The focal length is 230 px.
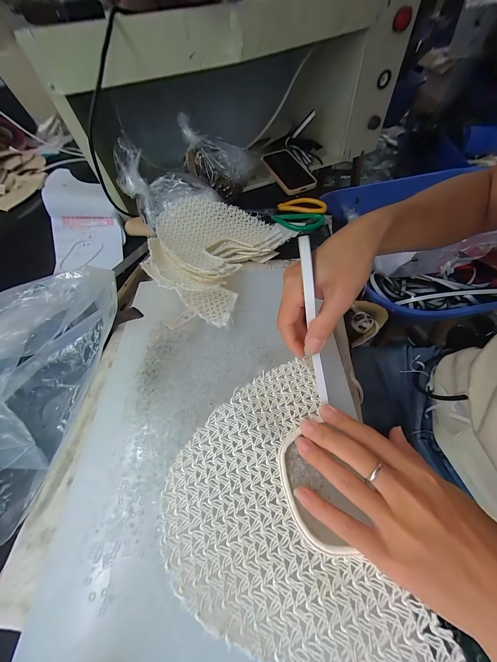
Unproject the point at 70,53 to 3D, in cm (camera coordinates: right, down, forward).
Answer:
(-25.9, -40.6, 33.1)

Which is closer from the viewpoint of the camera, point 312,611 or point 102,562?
point 312,611

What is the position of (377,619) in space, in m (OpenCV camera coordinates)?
(0.080, 0.179, 0.141)

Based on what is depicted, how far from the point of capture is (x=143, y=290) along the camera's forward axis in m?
0.334

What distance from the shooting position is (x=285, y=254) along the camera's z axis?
15.90 inches

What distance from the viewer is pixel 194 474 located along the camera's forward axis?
0.185 m

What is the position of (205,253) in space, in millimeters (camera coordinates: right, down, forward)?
(-67, -120, 352)

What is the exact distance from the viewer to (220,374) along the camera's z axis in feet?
0.808

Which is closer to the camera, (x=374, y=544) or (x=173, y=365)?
(x=374, y=544)

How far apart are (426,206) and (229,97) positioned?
50.0cm

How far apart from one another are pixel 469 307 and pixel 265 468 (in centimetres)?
47.8

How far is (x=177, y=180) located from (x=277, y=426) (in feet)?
1.472

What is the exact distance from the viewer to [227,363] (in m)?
0.253

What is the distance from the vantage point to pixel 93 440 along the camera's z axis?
23.2 centimetres

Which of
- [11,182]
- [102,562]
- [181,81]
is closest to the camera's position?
[102,562]

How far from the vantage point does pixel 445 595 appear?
0.124 meters

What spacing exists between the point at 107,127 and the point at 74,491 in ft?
2.291

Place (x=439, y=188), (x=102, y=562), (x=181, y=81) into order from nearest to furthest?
1. (x=102, y=562)
2. (x=439, y=188)
3. (x=181, y=81)

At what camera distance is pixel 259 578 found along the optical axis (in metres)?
0.152

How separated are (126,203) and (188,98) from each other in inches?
9.56

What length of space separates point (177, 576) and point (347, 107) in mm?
876

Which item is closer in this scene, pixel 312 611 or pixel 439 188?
pixel 312 611

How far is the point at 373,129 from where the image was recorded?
1.821 ft
